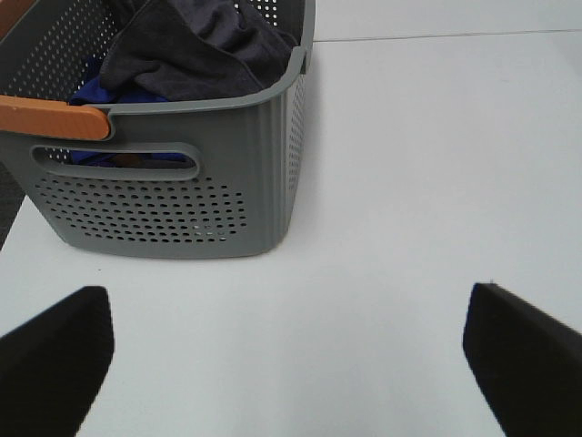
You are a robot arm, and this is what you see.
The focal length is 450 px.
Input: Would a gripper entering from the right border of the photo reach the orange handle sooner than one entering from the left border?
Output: no
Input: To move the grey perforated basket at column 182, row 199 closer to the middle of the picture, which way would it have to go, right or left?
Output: right
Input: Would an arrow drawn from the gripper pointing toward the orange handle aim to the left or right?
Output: left
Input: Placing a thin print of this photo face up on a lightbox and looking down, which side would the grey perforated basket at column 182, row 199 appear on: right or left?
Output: left
